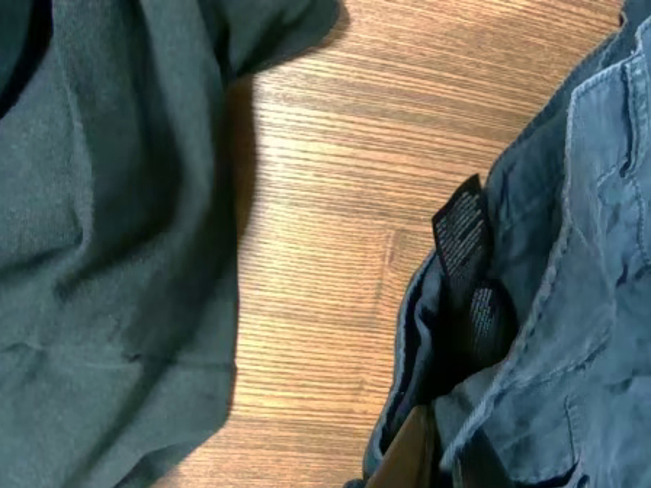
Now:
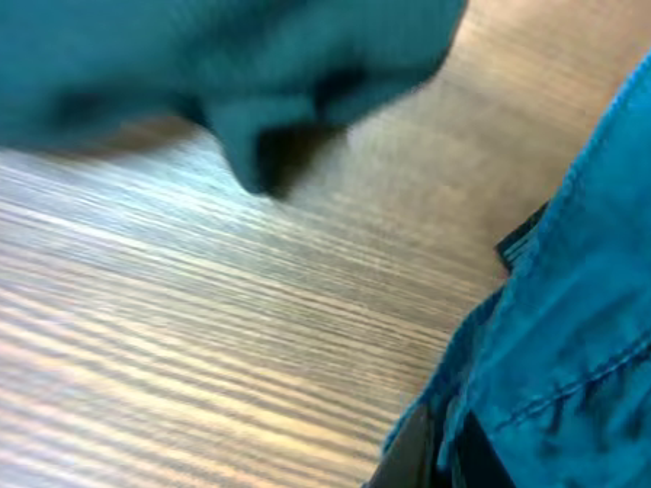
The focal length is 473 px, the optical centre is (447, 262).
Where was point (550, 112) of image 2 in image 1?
[313, 415]
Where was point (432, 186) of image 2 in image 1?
[244, 481]
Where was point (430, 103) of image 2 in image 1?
[227, 434]
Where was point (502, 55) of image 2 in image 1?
[267, 392]
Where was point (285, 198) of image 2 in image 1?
out of view
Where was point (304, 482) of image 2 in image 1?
out of view
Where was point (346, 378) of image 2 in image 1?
out of view
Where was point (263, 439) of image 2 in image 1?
out of view
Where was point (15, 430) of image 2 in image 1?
out of view
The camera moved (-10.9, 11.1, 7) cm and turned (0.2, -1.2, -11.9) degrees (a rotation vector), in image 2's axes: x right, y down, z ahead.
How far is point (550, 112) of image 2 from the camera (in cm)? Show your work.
Match in image 1: (313, 415)
Lens distortion: small
Without the rotation = (313, 415) rotated by (-0.2, 1.2, 11.9) degrees = (295, 386)
Parallax in y = 386 − 112 = 274 px
Pixels from centre = 386 − 262 = 124 px
Depth = (focal length × move down − pixels from centre × move ahead) ÷ parallax = (473 × 11.1 − 124 × 7) ÷ 274 = (5250.3 − 868) ÷ 274 = 4382.3 ÷ 274 = 16.0 cm
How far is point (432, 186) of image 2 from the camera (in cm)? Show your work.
Match in image 1: (244, 481)
Lens distortion: small
Without the rotation = (244, 481) rotated by (-0.2, 1.2, 11.9) degrees = (215, 436)
Parallax in y = 436 − 186 = 250 px
Pixels from centre = 436 − 262 = 174 px
Depth = (focal length × move down − pixels from centre × move ahead) ÷ parallax = (473 × 11.1 − 174 × 7) ÷ 250 = (5250.3 − 1218) ÷ 250 = 4032.3 ÷ 250 = 16.1 cm
